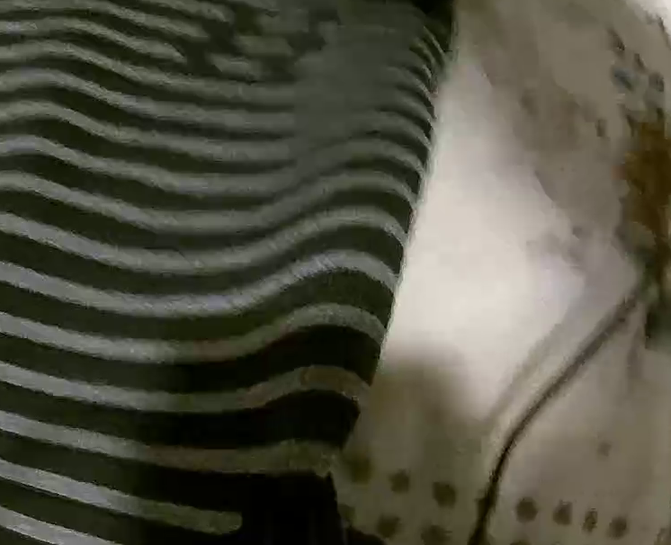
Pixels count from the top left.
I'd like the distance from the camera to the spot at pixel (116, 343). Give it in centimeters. 18.5 centimeters
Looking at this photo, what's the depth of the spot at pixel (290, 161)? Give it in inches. 9.0 inches
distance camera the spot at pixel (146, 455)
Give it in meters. 0.170 meters
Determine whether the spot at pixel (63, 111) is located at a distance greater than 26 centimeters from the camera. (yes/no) no
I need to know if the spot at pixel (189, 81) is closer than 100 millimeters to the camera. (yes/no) no
